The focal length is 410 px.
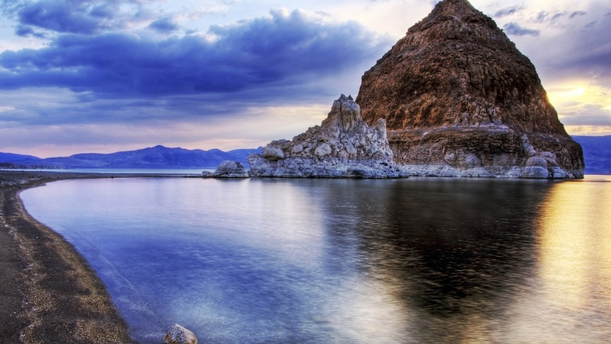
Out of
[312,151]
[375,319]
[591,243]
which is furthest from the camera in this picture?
[312,151]

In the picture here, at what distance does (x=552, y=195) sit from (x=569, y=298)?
1445 inches

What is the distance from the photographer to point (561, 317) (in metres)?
8.55

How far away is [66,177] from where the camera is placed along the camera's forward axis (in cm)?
7360

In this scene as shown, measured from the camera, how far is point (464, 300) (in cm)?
937

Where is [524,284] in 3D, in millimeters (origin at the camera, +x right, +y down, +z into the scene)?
(5902, 3040, 10937)

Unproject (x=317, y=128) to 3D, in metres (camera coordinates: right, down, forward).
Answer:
(2.39, -8.33, 78.95)

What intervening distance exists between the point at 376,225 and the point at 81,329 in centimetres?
1599

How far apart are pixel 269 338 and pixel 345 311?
2.14 meters

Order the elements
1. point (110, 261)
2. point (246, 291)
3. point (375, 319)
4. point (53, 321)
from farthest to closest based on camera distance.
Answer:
point (110, 261)
point (246, 291)
point (375, 319)
point (53, 321)

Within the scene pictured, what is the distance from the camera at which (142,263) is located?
40.9 feet

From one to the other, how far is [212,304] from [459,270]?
7.22 meters

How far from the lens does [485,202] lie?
108 feet

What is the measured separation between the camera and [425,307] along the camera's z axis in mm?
8888

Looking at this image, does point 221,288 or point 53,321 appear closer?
point 53,321

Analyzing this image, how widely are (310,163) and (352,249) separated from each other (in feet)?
202

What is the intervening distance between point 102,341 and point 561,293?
34.0ft

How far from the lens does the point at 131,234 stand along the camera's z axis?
17.6 m

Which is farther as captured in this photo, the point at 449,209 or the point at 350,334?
the point at 449,209

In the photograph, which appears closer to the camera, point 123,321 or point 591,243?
point 123,321

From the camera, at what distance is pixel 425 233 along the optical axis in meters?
18.2

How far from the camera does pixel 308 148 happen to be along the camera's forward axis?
7649cm

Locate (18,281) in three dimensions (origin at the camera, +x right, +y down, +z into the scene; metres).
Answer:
(-6.26, 2.38, 8.98)
